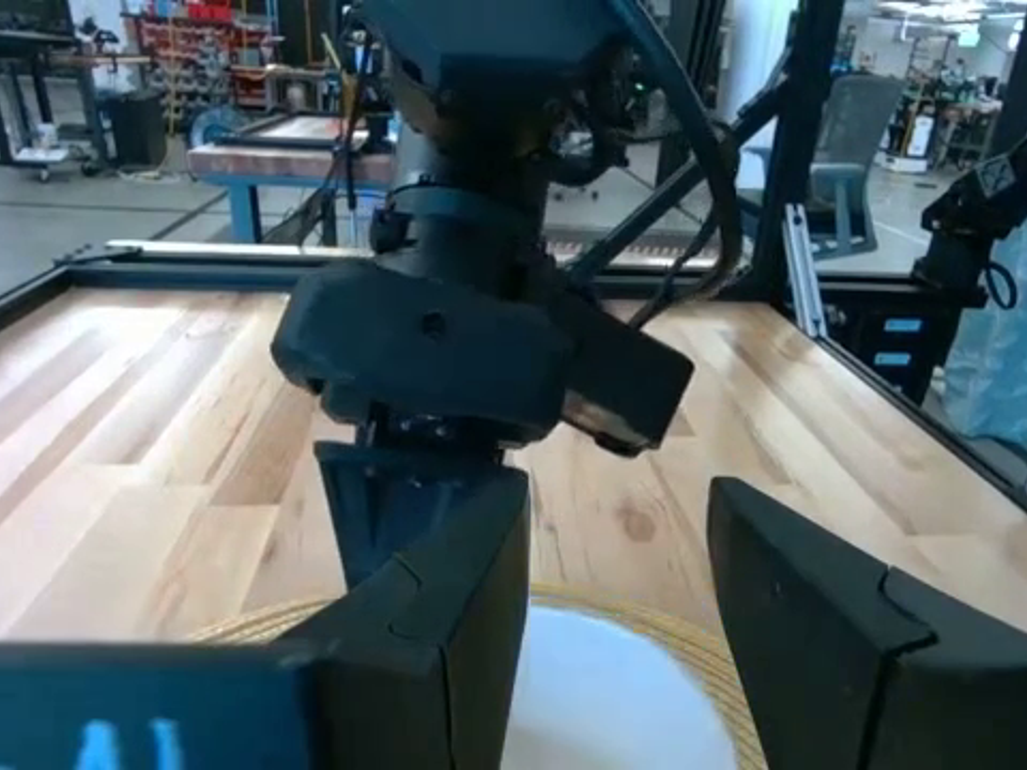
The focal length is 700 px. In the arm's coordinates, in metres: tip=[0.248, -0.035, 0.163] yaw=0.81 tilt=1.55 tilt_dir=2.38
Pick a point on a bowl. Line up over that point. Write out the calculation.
Bowl: pixel (598, 689)
Where the gripper would land: below the image
Offset right in the image ≈ 0.005 m
Offset up in the image ≈ 0.074 m
Image right, in the arm's axes = (cos(yaw), sin(yaw)) = (cos(0.81), sin(0.81)) = (0.689, 0.724)
Image up, in the arm's axes = (-sin(yaw), cos(yaw)) = (-0.724, 0.689)
Move = offset right * image right + offset up * image up = 0.005 * (0.689, 0.724) + 0.074 * (-0.724, 0.689) = (-0.050, 0.055) m
New position = tip + move = (0.248, -0.035) + (-0.050, 0.055) = (0.198, 0.020) m
Length of the move = sqrt((-0.050)^2 + 0.055^2) = 0.074 m
Already lined up (within 0.02 m)? 0.074 >= 0.02, so no
